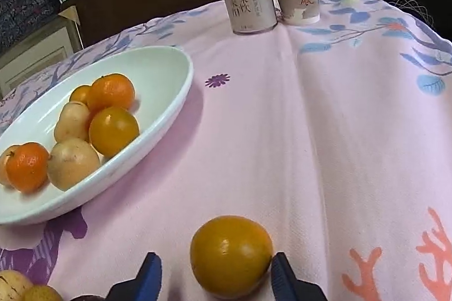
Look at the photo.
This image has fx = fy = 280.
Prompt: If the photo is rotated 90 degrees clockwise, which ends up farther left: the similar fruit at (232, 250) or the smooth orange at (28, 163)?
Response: the similar fruit

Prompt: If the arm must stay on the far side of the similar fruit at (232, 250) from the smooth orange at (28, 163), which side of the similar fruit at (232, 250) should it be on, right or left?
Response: right

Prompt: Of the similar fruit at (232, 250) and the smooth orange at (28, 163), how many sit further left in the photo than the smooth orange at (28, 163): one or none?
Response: none

